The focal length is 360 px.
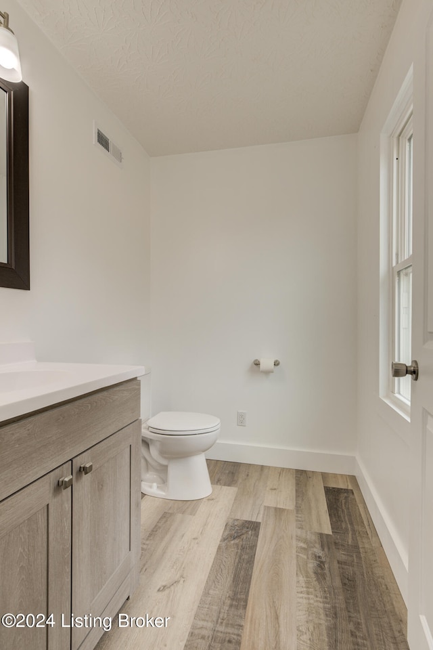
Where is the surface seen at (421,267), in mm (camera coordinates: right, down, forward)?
(563, -159, 990)

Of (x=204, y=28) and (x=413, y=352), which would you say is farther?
(x=204, y=28)

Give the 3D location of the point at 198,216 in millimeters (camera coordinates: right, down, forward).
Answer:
(-133, -806, 2670)

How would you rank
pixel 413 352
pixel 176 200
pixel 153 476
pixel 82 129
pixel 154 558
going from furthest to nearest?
1. pixel 176 200
2. pixel 153 476
3. pixel 82 129
4. pixel 154 558
5. pixel 413 352

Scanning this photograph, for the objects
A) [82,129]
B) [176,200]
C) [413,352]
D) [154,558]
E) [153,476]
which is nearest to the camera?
[413,352]

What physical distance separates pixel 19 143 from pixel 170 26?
809mm

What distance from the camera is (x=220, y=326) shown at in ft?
8.64

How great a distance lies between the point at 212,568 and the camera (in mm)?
1461

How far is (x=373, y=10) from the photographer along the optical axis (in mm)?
1442

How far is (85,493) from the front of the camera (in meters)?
0.96

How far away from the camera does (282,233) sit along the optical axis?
8.28 feet

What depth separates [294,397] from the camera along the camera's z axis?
2.51 metres

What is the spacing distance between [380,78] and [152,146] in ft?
4.91

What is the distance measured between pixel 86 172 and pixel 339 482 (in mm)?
2349

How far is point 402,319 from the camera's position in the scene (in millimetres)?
1660

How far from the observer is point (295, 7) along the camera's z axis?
4.70 ft

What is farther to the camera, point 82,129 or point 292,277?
point 292,277

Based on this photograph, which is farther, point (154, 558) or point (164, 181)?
point (164, 181)

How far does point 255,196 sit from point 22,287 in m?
1.72

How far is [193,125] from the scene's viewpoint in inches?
90.4

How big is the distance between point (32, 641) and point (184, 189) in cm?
256

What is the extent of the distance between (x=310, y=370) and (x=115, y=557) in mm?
1720

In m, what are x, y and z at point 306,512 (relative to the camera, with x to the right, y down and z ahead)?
(0.48, 0.99, 1.90)
